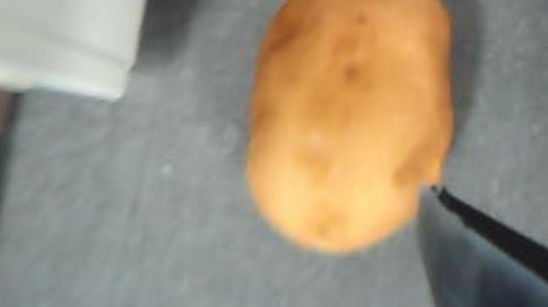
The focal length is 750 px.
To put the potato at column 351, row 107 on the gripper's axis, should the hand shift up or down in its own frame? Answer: It's down in the gripper's frame.
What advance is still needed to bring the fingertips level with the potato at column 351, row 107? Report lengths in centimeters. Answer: 9.0 cm more.
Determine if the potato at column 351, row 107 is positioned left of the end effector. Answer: no
